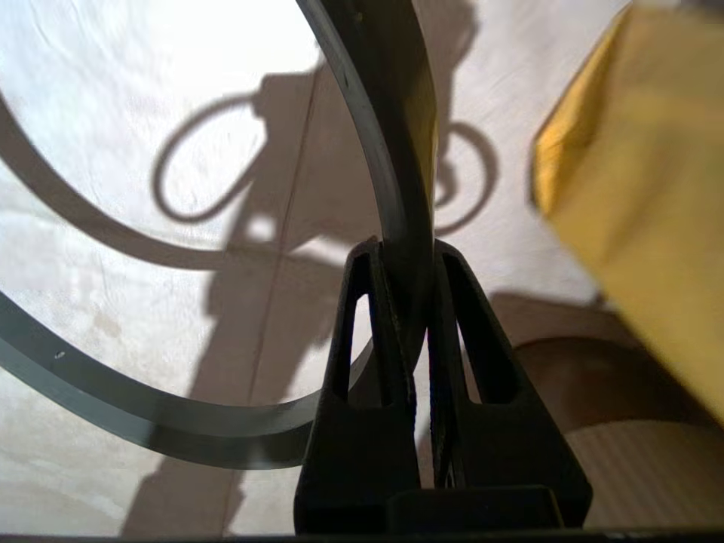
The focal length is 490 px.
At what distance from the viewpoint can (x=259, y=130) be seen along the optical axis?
319 mm

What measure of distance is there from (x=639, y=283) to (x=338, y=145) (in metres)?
0.207

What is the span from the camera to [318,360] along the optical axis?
42.7 centimetres

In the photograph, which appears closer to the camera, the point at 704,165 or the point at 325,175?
the point at 704,165

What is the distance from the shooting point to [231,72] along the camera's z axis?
0.299 metres

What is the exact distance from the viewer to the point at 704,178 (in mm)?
225

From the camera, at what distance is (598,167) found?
0.292 m

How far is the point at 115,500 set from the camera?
1.582 feet

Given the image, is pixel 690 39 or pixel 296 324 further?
pixel 296 324

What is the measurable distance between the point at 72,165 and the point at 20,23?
8.1 cm

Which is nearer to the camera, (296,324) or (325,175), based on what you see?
(325,175)

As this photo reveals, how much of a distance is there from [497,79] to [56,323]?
36.7 cm

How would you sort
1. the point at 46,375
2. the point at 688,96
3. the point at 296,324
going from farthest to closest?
1. the point at 296,324
2. the point at 688,96
3. the point at 46,375

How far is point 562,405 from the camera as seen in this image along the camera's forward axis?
371 millimetres

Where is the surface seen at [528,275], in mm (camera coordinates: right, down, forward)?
(140, 4, 412)

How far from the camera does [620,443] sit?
33.0cm

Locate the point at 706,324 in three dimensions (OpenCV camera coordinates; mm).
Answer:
(179, 28, 251)

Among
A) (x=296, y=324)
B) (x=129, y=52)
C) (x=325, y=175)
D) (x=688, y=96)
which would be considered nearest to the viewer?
(x=688, y=96)

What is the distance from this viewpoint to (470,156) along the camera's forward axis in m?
0.350

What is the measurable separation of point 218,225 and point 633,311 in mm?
280

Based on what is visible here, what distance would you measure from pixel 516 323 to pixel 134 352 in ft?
1.069

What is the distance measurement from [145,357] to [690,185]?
0.390 meters

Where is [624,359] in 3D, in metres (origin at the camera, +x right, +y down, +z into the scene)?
(0.224, 0.075, 0.413)
